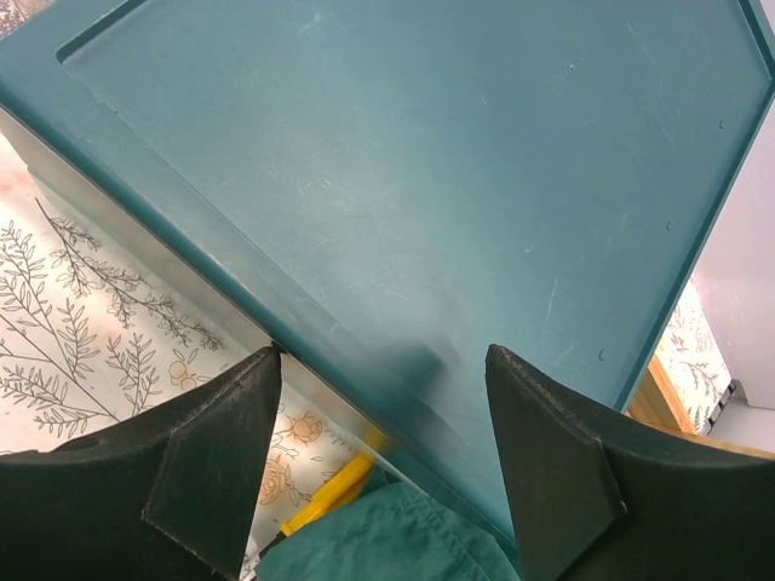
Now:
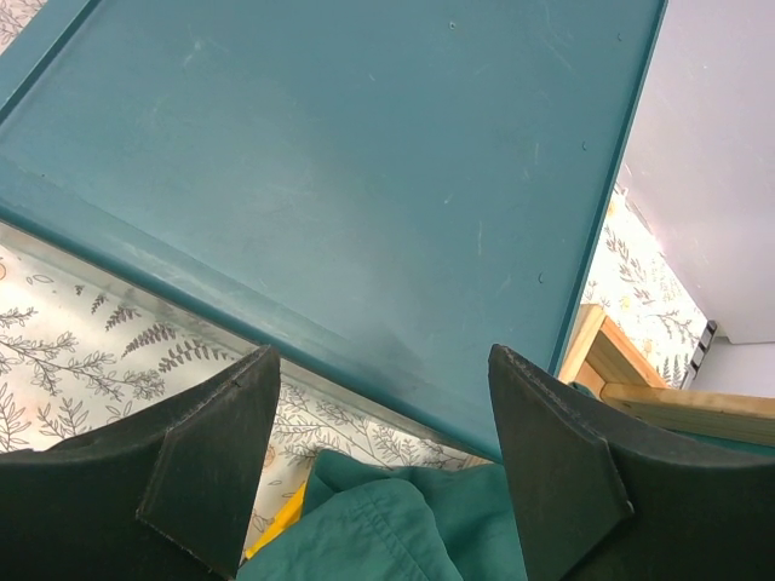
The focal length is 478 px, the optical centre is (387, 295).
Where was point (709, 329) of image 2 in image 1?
[729, 388]
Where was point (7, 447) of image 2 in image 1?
[68, 374]
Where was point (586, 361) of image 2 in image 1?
hidden
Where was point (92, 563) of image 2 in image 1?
on the gripper
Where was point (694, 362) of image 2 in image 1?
[711, 417]
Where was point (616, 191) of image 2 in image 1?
hidden
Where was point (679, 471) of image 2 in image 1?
on the gripper
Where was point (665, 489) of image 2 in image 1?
on the gripper
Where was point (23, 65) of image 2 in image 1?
out of view
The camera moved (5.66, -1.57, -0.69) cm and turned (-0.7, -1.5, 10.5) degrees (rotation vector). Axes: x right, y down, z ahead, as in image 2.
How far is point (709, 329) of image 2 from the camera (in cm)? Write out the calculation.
In image 1: (729, 388)
Lens distortion: small
Without the rotation = (729, 388) rotated by (0.7, 1.5, -10.5) degrees = (759, 318)
Parallax in x = 759 - 709 = 50 px
Pixels from centre = 759 - 387 = 372 px
Depth = (focal length · move right - pixels from centre · move ahead) / parallax = (478 · 5.66 - 372 · (-0.69)) / 50 = (2705.48 - (-256.68)) / 50 = 2962.16 / 50 = 59.2 cm
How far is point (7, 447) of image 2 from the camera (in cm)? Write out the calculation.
In image 1: (68, 374)
Lens distortion: small
Without the rotation = (68, 374) rotated by (0.7, 1.5, -10.5) degrees = (105, 421)
Parallax in x = 105 - 7 = 98 px
Pixels from centre = 105 - 387 = -282 px
Depth = (focal length · move right - pixels from centre · move ahead) / parallax = (478 · 5.66 - (-282) · (-0.69)) / 98 = (2705.48 - 194.58) / 98 = 2510.9 / 98 = 25.6 cm
